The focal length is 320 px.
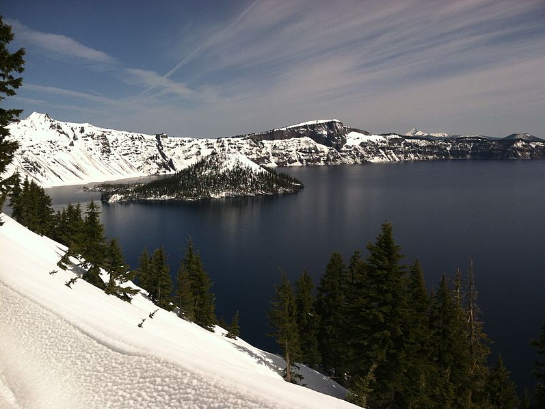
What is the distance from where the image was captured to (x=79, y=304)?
18220 millimetres

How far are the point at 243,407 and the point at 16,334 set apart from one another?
11.4m

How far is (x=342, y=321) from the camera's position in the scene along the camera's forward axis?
92.1 ft

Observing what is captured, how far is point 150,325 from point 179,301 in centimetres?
1979

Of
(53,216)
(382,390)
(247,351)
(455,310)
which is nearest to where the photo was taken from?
(382,390)

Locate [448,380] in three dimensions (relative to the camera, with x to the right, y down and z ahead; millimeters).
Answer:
(12697, 12736, 23318)

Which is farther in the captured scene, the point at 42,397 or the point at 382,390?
the point at 382,390

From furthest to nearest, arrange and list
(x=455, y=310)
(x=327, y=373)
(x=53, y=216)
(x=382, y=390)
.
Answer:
1. (x=53, y=216)
2. (x=327, y=373)
3. (x=455, y=310)
4. (x=382, y=390)

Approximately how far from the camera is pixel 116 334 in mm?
13826

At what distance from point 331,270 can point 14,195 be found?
46327mm

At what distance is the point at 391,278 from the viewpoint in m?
20.8

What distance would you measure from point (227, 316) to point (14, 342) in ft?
156

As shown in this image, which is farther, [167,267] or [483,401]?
[167,267]

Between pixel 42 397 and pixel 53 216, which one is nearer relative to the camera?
pixel 42 397

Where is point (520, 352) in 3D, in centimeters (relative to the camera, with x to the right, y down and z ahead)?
(3541, 2115, 4606)

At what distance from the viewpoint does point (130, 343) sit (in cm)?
1308

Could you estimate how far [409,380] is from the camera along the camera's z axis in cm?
2000

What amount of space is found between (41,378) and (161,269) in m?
33.1

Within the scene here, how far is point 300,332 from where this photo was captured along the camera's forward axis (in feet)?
122

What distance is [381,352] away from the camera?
19.8m

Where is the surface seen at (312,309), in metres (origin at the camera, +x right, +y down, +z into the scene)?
(4.68, 12.40, 38.06)

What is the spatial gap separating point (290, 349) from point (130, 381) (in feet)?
62.0

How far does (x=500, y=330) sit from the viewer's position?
5078cm
